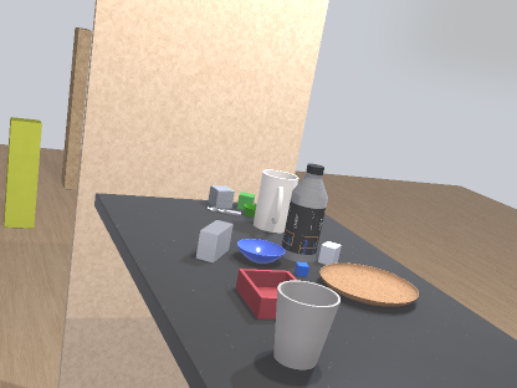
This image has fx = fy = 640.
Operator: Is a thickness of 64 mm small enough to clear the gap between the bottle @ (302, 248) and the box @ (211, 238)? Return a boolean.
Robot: True
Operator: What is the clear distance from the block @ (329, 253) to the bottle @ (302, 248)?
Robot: Approx. 7 mm
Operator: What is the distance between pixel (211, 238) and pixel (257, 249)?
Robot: Approx. 118 mm
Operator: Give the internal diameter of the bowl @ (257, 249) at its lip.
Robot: Approx. 79 mm
